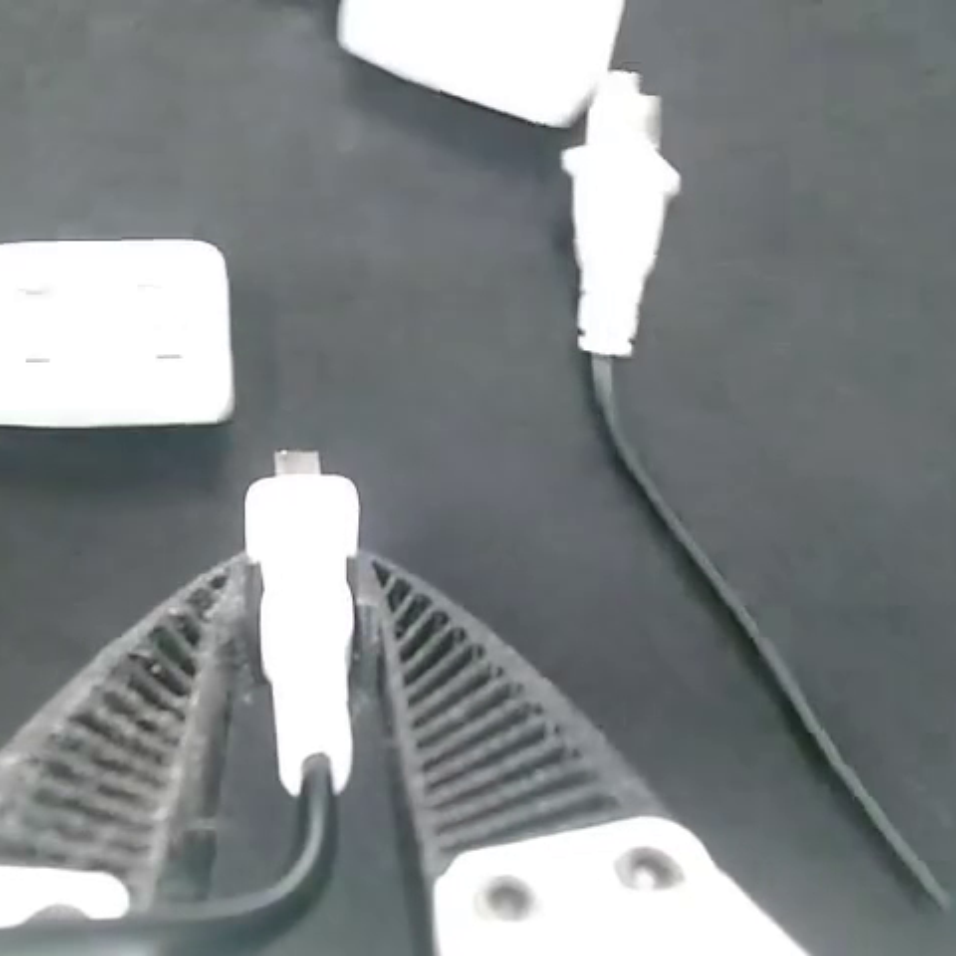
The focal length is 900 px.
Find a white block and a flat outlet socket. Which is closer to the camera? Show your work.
White block: pixel (486, 50), depth ≈ 17.8 cm
Flat outlet socket: pixel (68, 333), depth ≈ 15.4 cm
Depths: 15.4 < 17.8
Closer to the camera: flat outlet socket
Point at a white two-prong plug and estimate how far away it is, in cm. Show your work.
Position in the image: (301, 596)
Edges: (259, 623), (353, 623)
Size in pixels = 353 - 259 = 94 px
Real size ≈ 1.3 cm
Depth = focal length · real size / size in pixels = 900 · 1.3 / 94 = 12.4 cm
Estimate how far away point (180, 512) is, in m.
0.176
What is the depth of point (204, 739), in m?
0.095
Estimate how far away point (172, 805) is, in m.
0.085
